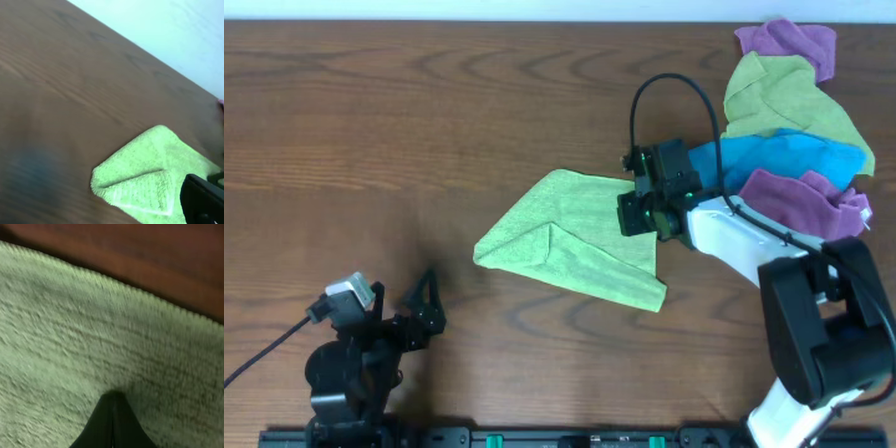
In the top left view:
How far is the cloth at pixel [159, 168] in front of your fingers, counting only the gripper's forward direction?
19.2cm
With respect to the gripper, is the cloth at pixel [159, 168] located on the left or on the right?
Right
